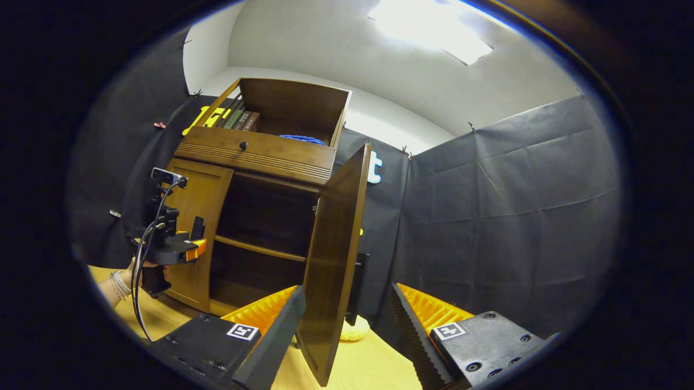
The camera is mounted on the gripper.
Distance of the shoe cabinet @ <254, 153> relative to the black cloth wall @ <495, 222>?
The segment joining the black cloth wall @ <495, 222> and the shoe cabinet @ <254, 153> has a length of 97.8 cm.
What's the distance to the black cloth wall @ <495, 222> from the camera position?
The black cloth wall @ <495, 222> is at a depth of 60.9 cm.
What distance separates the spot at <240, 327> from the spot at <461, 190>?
The straight-line distance between the spot at <240, 327> and the spot at <461, 190> is 105.2 cm.
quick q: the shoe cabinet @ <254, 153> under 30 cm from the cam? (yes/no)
no
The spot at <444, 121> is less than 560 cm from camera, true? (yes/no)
yes
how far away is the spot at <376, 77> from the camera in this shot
The distance from the camera to the spot at <376, 77> is 187.7 cm.
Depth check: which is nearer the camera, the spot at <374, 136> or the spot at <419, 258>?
Between the spot at <374, 136> and the spot at <419, 258>, the one closer to the camera is the spot at <419, 258>.
